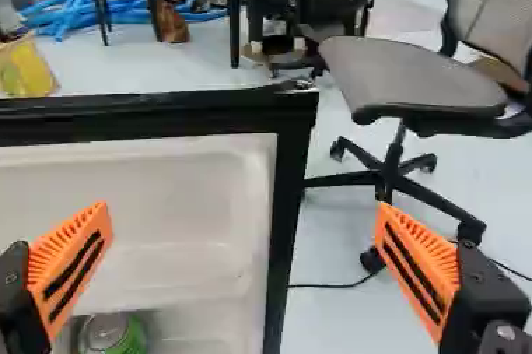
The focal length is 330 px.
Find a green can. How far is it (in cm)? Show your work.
Pixel: (112, 344)
Edges: (80, 351), (146, 345)
Size in pixels = sqrt((146 - 80)**2 + (351 - 345)**2) = 66 px
Real size ~ 7.0 cm
Distance from the camera = focal length * real size / size in pixels = 330 * 7.0 / 66 = 35.0 cm
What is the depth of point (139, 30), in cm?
308.8
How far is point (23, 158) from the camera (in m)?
0.26
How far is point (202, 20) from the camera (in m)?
3.29
